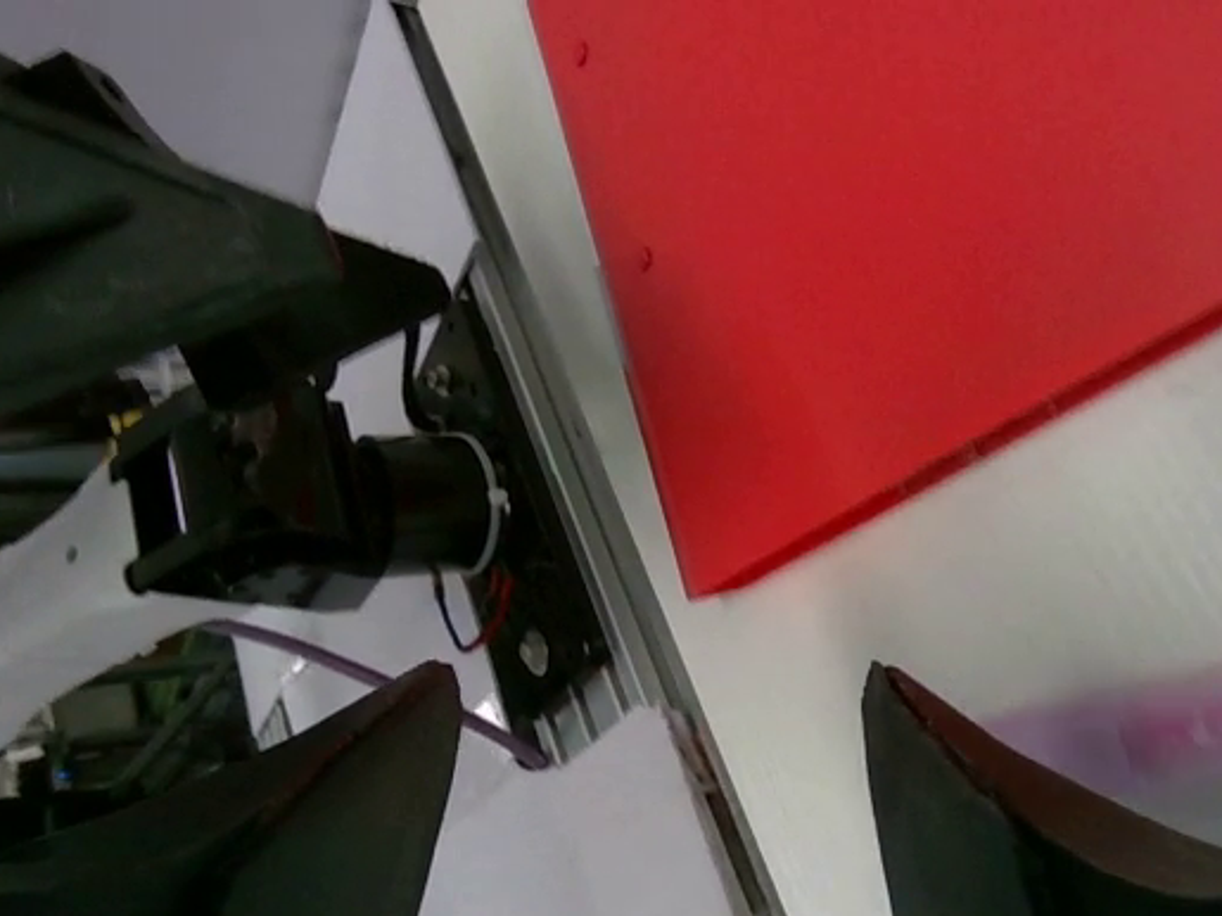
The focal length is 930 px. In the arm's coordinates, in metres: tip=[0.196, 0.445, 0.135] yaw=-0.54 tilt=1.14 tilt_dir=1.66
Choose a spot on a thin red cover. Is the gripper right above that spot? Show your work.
Thin red cover: pixel (893, 224)
Spot straight below the gripper: (1059, 637)
Offset right in the image ≈ -0.040 m
Offset up in the image ≈ 0.103 m
Image right, in the arm's axes = (cos(yaw), sin(yaw)) = (cos(-0.54), sin(-0.54)) = (0.858, -0.514)
Image up, in the arm's axes = (-sin(yaw), cos(yaw)) = (0.514, 0.858)
Move = offset right × image right + offset up × image up = -0.040 × (0.858, -0.514) + 0.103 × (0.514, 0.858) = (0.019, 0.109) m
New position = tip + move = (0.196, 0.445) + (0.019, 0.109) = (0.215, 0.554) m
Length of the move = √(0.019² + 0.109²) = 0.111 m
Lined up (within 0.02 m)? 0.111 ≥ 0.02, so no
